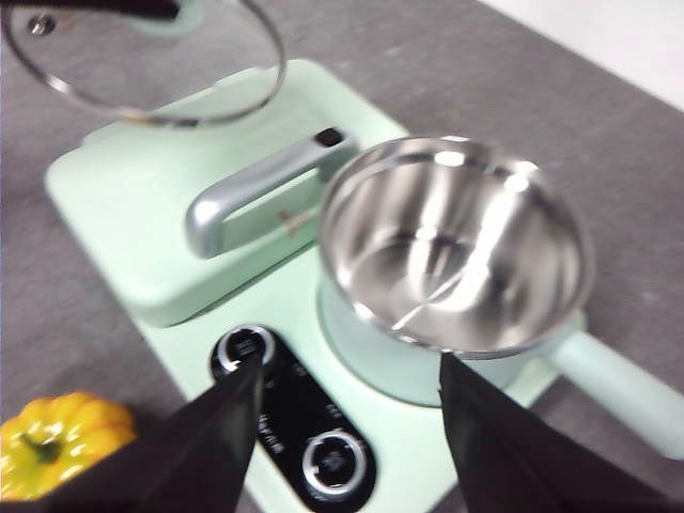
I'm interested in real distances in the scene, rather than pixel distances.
<question>Based on this photo, what's the distance between the spot at <336, 362> and the spot at <649, 364>? Answer in a sentence.</question>
<answer>The distance from the spot at <336, 362> to the spot at <649, 364> is 263 mm.</answer>
<question>How far from the camera would you say the spot at <243, 447> is? Answer in a sentence.</question>
<answer>From the viewpoint of this photo, the spot at <243, 447> is 104 mm away.</answer>
<question>In three-dimensional space, how far apart are the spot at <13, 183> and the spot at <465, 77>? Answer in a sentence.</question>
<answer>The real-world distance between the spot at <13, 183> and the spot at <465, 77> is approximately 514 mm.</answer>
<question>I need to know: is the spot at <502, 354> over 500 mm from the camera?</question>
<answer>No.</answer>
<question>distance between the spot at <4, 437> and the spot at <243, 447>? Answer in a sentence.</question>
<answer>The segment joining the spot at <4, 437> and the spot at <243, 447> has a length of 263 mm.</answer>
<question>From this vantage point, how far off is the spot at <336, 362>? Answer in a sentence.</question>
<answer>The distance from the camera to the spot at <336, 362> is 319 mm.</answer>
<question>Which is nearer to the camera, would you say: the spot at <4, 437> or the spot at <649, 364>? Answer in a sentence.</question>
<answer>Out of the spot at <4, 437> and the spot at <649, 364>, closest to the camera is the spot at <4, 437>.</answer>
<question>quick q: the spot at <13, 183> farther from cam than the spot at <465, 77>?</question>
<answer>No.</answer>
